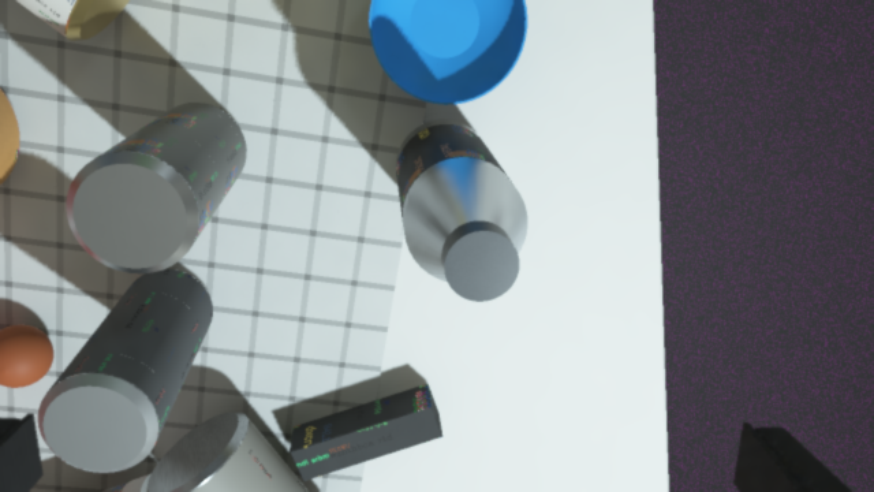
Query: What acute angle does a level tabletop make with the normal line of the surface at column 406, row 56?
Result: 59 degrees.
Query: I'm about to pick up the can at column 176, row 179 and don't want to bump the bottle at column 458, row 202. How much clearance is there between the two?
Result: 8.7 cm.
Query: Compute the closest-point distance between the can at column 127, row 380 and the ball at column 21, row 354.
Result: 4.5 cm.
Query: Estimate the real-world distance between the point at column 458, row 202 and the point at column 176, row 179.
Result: 11.6 cm.
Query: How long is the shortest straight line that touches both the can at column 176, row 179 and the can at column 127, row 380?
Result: 5.1 cm.
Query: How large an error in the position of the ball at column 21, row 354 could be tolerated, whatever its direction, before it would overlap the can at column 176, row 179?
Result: 12.3 cm.
